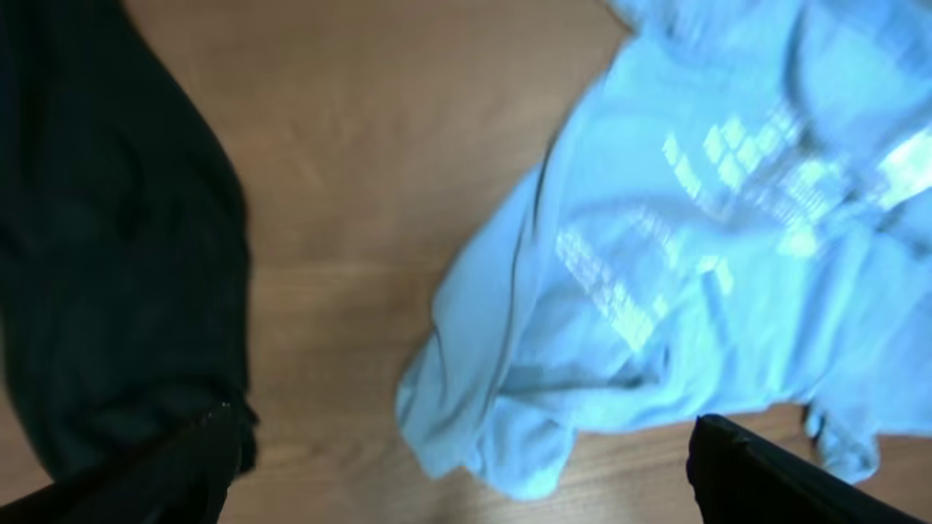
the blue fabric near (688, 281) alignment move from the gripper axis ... right: 18.7 cm, then down: 11.9 cm
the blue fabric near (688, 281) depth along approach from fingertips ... 28.3 cm
